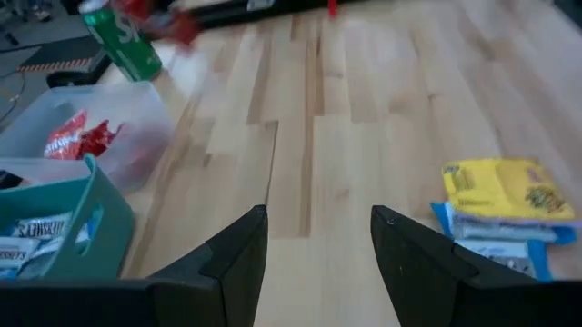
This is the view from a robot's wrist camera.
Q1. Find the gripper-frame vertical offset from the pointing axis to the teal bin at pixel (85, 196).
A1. Down: 4.9 cm.

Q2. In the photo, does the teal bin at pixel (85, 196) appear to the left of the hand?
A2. Yes.

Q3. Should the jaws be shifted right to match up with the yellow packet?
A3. Yes.

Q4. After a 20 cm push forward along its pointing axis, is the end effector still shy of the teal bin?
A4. No.

